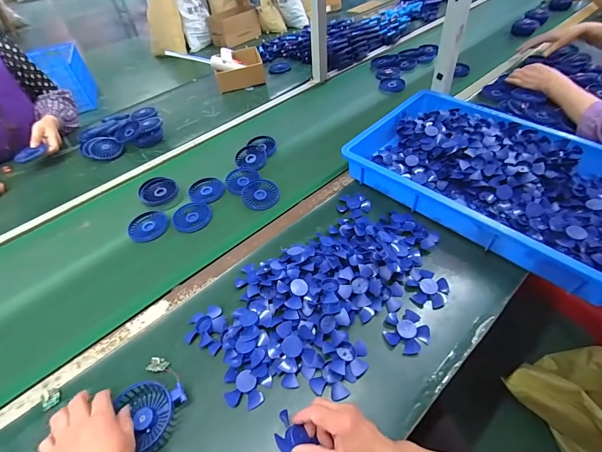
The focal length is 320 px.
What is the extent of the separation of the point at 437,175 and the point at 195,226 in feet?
1.877

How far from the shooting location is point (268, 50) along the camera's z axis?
1369 mm

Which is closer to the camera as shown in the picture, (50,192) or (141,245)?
(141,245)

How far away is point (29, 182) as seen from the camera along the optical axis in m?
0.916

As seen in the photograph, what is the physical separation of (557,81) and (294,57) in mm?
924

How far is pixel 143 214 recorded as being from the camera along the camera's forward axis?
76.4 cm

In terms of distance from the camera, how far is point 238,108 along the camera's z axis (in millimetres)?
1079

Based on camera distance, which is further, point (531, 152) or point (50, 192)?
point (50, 192)

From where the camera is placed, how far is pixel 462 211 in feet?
1.987

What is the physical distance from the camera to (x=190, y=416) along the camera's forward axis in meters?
0.482

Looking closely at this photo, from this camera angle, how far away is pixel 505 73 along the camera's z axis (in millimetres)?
1115

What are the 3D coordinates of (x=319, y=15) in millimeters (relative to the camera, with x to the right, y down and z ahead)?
(62, -680, 1025)

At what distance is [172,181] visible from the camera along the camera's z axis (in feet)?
2.668

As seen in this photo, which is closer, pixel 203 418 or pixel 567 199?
pixel 203 418

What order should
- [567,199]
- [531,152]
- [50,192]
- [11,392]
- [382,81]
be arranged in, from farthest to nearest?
[382,81], [50,192], [531,152], [567,199], [11,392]

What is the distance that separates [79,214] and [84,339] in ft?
1.021

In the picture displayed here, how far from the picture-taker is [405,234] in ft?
2.226

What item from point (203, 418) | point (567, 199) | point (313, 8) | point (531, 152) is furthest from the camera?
point (313, 8)

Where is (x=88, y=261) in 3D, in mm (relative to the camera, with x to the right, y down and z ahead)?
(-445, 74, 678)

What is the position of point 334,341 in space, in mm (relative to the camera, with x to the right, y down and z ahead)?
(53, 183, 514)

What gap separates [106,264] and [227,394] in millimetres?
392

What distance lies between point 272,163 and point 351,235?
1.159 ft

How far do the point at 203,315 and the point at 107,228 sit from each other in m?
0.382
